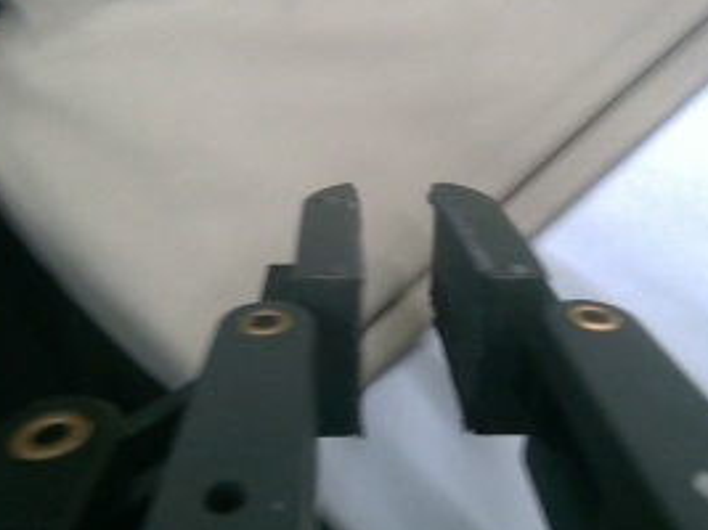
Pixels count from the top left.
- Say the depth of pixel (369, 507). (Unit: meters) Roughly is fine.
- 0.10 m
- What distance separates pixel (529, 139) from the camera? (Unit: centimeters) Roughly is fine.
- 15 cm
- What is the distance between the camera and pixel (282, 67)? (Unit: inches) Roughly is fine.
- 6 in
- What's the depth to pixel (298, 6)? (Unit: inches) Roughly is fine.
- 7 in
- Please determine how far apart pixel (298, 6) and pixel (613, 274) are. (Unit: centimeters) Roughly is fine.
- 12 cm
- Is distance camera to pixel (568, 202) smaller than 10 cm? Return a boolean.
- false
